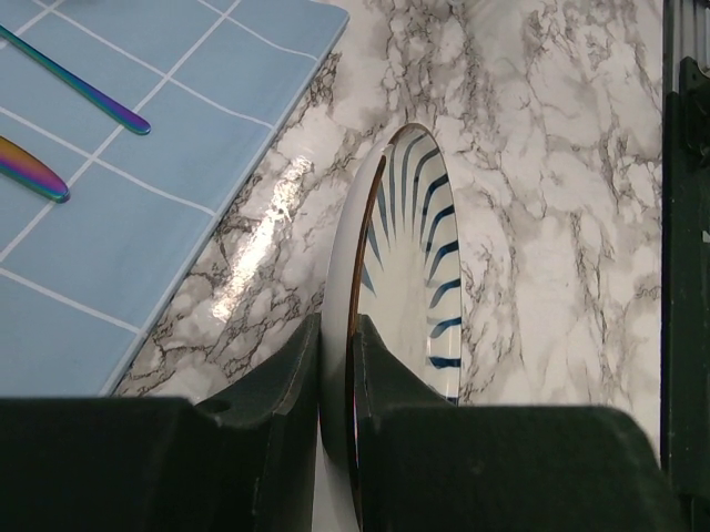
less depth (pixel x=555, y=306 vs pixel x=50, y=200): Pixel x=50, y=200.
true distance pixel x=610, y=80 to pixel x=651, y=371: 0.364m.
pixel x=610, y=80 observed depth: 0.532m.
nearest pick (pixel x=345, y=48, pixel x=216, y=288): Pixel x=216, y=288.
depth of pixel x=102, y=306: 0.232m.
